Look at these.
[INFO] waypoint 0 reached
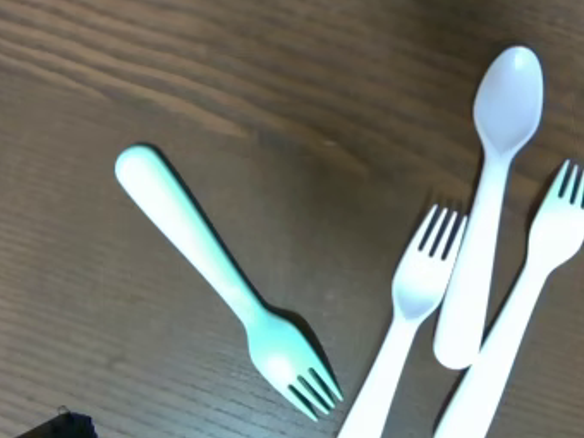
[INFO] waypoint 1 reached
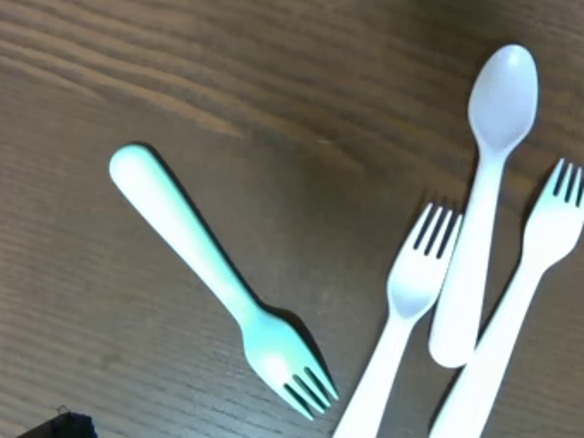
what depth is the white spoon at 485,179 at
10.6 inches

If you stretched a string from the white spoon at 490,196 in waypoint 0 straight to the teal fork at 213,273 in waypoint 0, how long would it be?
5.5 inches

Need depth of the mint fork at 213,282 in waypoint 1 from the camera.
10.7 inches

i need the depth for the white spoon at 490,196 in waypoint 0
10.5 inches

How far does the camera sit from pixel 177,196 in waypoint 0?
10.9 inches

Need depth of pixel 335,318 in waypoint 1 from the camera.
10.5 inches

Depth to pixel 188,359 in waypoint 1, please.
10.6 inches

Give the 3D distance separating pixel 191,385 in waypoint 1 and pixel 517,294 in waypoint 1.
6.4 inches

